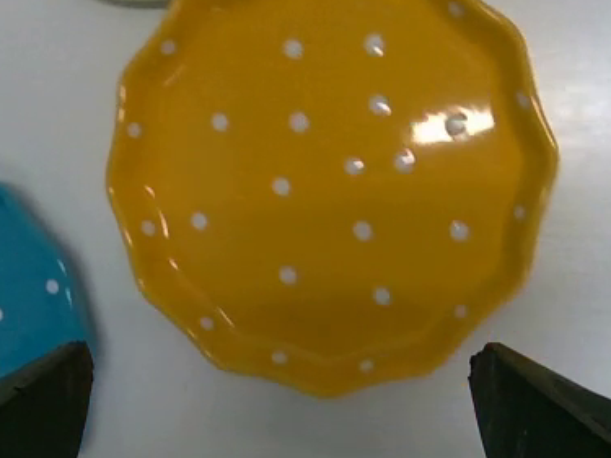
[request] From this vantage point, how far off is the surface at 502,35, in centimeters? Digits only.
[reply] 25.2
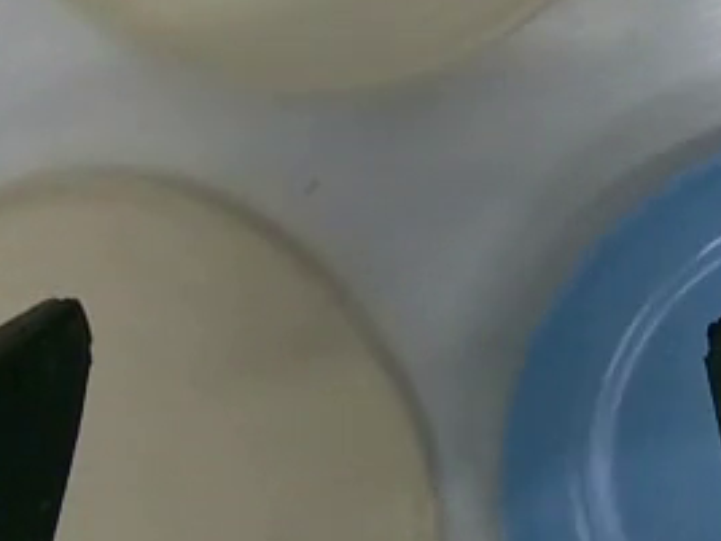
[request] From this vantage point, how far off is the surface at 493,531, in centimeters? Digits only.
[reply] 31.1
